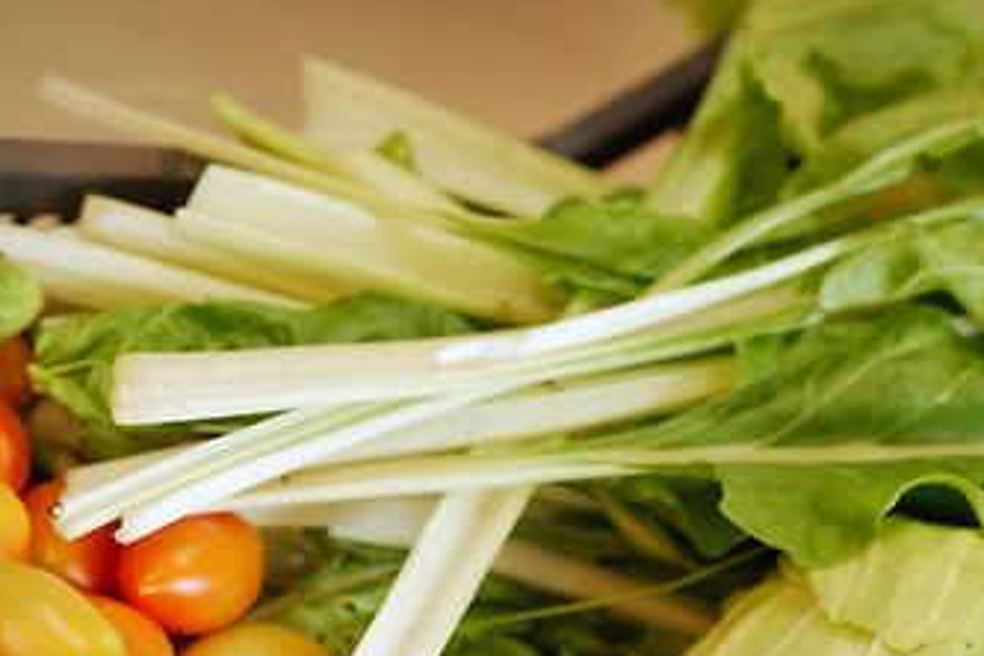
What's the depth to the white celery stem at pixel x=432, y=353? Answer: 0.863m.
